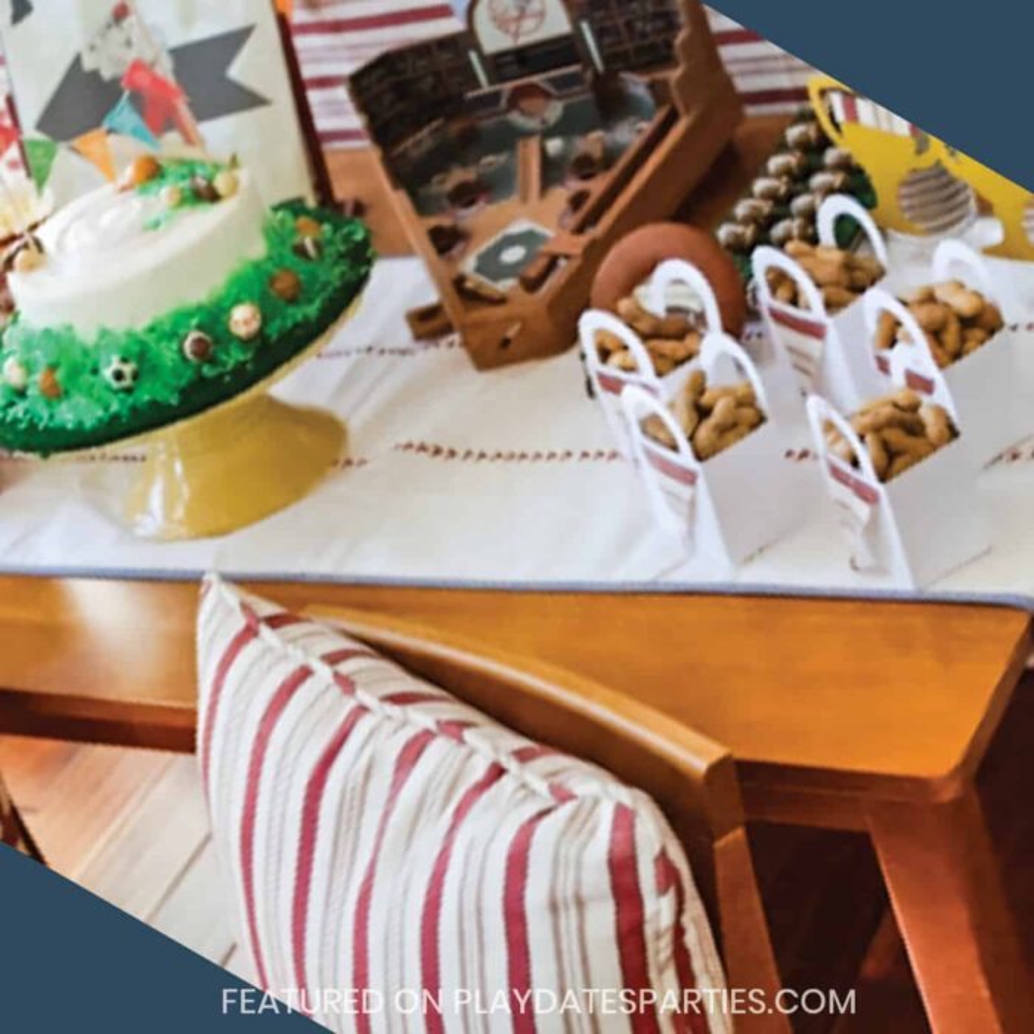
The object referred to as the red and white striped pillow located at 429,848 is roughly 0.39 m long.
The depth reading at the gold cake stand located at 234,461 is 1.98 m.
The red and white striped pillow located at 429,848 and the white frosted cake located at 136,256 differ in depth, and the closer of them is the red and white striped pillow.
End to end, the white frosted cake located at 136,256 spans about 0.21 m.
